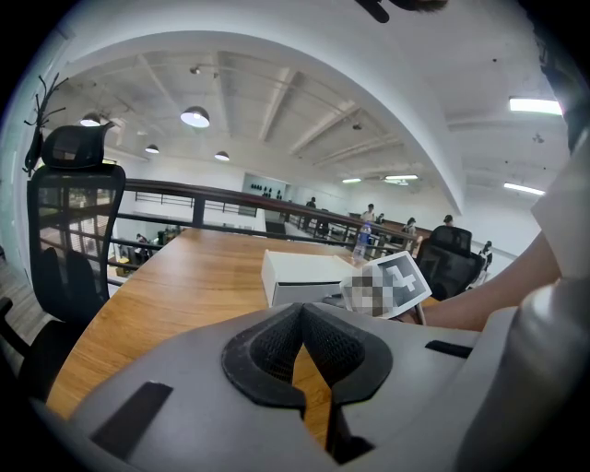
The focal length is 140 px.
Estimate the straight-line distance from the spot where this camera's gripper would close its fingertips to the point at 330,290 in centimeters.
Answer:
23.0

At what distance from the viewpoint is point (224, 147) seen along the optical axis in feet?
14.870

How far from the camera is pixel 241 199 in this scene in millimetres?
785

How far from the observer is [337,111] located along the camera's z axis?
8.220ft

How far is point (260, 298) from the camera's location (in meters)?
0.293

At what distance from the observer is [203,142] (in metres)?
4.142

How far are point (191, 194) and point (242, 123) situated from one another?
4972 mm

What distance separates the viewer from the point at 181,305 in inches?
7.74

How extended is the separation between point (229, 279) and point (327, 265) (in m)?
0.269

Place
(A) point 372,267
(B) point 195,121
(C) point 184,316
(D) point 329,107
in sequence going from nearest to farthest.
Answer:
(A) point 372,267 → (C) point 184,316 → (B) point 195,121 → (D) point 329,107

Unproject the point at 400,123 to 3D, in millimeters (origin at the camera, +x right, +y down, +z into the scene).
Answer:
(1078, -1186, 1035)

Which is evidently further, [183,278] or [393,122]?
[393,122]

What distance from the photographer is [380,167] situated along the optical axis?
4339 millimetres

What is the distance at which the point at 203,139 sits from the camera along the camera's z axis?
13.418 ft

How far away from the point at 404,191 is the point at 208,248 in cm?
605.9

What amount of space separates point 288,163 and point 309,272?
6.151 m

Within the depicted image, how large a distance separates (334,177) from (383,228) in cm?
527.0

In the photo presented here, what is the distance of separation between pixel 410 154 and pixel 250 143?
218.59 inches

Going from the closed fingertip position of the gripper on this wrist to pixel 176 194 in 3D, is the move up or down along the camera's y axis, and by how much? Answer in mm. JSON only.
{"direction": "up", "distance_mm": 287}

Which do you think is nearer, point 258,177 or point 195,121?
point 195,121

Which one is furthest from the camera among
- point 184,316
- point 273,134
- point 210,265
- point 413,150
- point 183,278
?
point 273,134

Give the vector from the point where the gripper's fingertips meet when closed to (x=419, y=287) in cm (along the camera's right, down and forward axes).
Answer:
(13.2, 0.7, 1.5)

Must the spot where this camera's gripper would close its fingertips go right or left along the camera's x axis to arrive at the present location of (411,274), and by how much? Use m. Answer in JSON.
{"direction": "right", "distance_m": 0.126}

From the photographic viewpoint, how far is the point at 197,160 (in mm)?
4402

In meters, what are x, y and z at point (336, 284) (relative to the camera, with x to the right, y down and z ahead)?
(0.092, 0.119, 0.317)

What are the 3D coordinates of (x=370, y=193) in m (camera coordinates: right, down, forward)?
(3.020, -1.768, 5.382)
